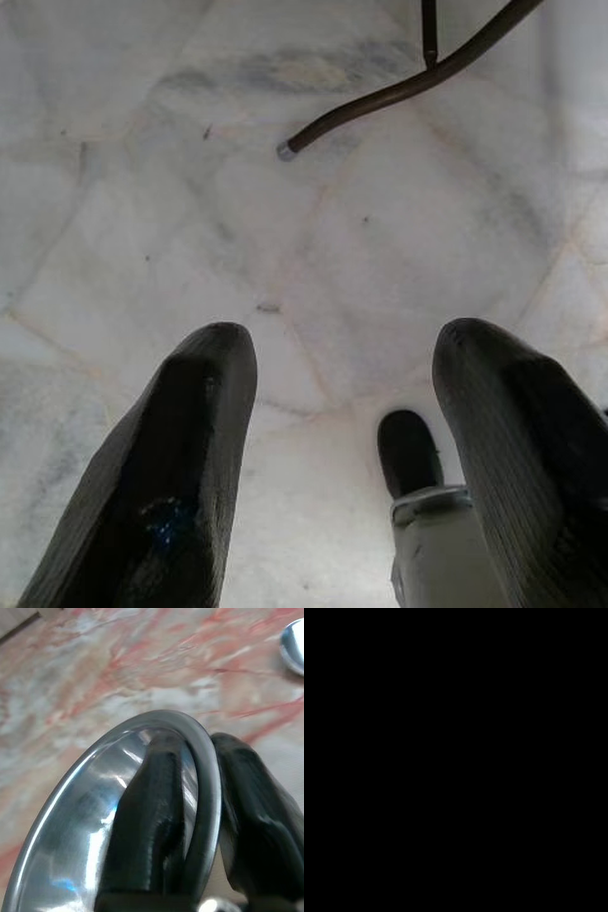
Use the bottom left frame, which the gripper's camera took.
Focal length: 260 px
Can you see whether the bowl at pixel x=76, y=805 or the surface at x=56, y=708 is farther from the camera?
Answer:
surface at x=56, y=708
Does the gap between the lens and the surface at x=75, y=784 exceed 7 centimetres?
Answer:
Yes
What's the range from the camera to the surface at x=66, y=691? (Unit: cm) A rough figure will do. Just the number.
Answer:
36
Depth reading at the surface at x=226, y=724? (Unit: cm) A rough figure will do. Just the number.
Answer:
18
Please report the distance between the lens and the surface at x=51, y=685. (Unit: cm) A rough figure will do. Just the number.
Answer:
40
Is the surface at x=19, y=692 less than 19 centimetres from the camera?
Answer:
No
Quick one: depth of the surface at x=46, y=740? (Unit: cm) A rough figure will do. Just the number.
Answer:
30
